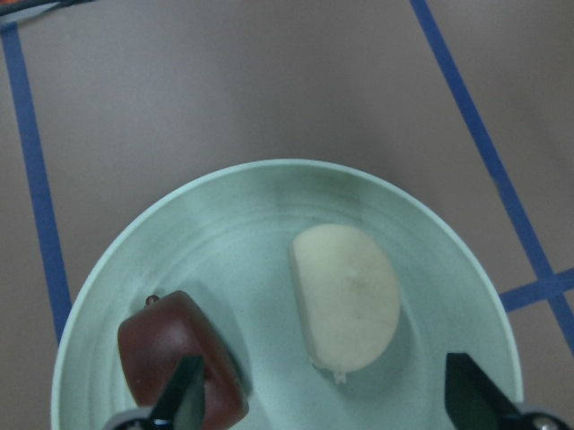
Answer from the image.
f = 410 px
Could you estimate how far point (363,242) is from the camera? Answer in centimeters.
Roughly 18.1 cm.

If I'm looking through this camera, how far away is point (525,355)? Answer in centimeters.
Roughly 20.8 cm.

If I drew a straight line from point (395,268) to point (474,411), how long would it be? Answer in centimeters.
Roughly 9.4 cm.

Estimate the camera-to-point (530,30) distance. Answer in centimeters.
Roughly 25.8 cm.

